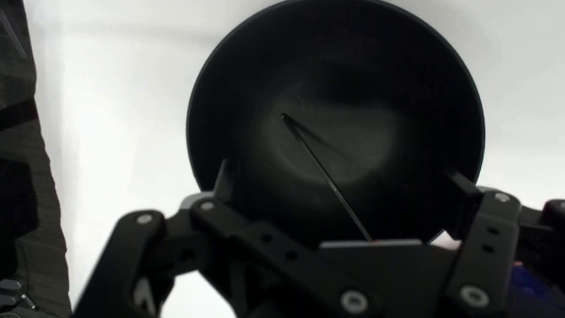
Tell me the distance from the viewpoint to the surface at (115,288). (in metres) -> about 0.077 metres
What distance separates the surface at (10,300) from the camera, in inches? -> about 62.3 inches
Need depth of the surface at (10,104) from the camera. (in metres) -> about 1.348 metres
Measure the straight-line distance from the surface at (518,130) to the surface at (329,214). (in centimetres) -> about 14.9 centimetres
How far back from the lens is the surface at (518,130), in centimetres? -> about 23.2 centimetres
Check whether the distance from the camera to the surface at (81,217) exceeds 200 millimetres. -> yep
